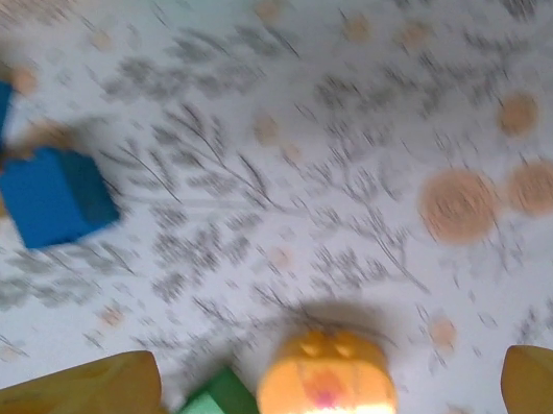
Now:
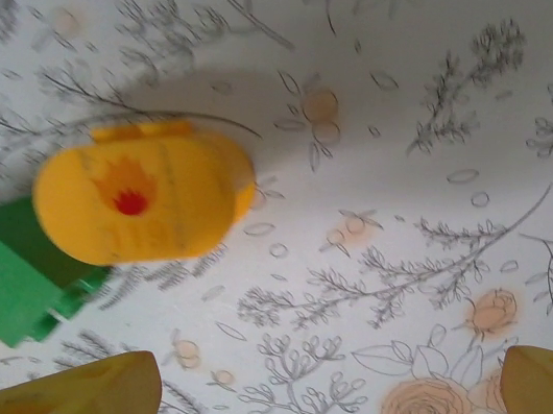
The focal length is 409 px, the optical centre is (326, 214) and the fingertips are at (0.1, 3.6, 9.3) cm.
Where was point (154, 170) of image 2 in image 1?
[346, 381]
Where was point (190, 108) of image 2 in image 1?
[352, 322]
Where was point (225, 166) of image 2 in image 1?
[390, 380]
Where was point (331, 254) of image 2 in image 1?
out of view
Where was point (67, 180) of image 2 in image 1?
[286, 381]
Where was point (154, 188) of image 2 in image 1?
[344, 393]
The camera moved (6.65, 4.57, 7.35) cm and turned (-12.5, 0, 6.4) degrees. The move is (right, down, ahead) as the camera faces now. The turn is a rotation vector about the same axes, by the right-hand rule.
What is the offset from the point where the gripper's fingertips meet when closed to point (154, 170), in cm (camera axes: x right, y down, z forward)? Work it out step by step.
Same point in image 1: (346, 381)
Lens distortion: small
Without the rotation = (346, 381) rotated by (12.5, 0, -6.4) degrees = (357, 281)
Shift in x = 357 - 154 = 203 px
Pixels from centre = 357 - 326 = 31 px
Depth = (focal length × move right - pixels from centre × move ahead) / shift = (409 × 6.65 - 31 × 7.35) / 203 = (2719.85 - 227.85) / 203 = 2492 / 203 = 12.3 cm
Right of the camera = (x - centre x) × depth / focal length = (154 - 326) × 12.3 / 409 = -5.2 cm
Down from the camera = (y - centre y) × depth / focal length = (170 - 214) × 12.3 / 409 = -1.3 cm
From the fingertips = (right, down, depth) - fingertips = (-5.2, -1.3, 12.3) - (0.1, 3.6, 9.3) = (-5.3, -4.9, 3.0) cm
Would closing now pinch that exact spot? no
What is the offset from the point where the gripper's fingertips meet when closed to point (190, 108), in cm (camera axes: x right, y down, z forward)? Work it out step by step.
Same point in image 1: (352, 322)
Lens distortion: small
Without the rotation = (352, 322) rotated by (12.5, 0, -6.4) degrees = (358, 227)
Shift in x = 358 - 190 = 168 px
Pixels from centre = 358 - 326 = 32 px
Depth = (focal length × move right - pixels from centre × move ahead) / shift = (409 × 6.65 - 32 × 7.35) / 168 = (2719.85 - 235.2) / 168 = 2484.65 / 168 = 14.8 cm
Right of the camera = (x - centre x) × depth / focal length = (190 - 326) × 14.8 / 409 = -4.9 cm
Down from the camera = (y - centre y) × depth / focal length = (108 - 214) × 14.8 / 409 = -3.8 cm
From the fingertips = (right, down, depth) - fingertips = (-4.9, -3.8, 14.8) - (0.1, 3.6, 9.3) = (-5.0, -7.4, 5.5) cm
Would closing now pinch that exact spot? no
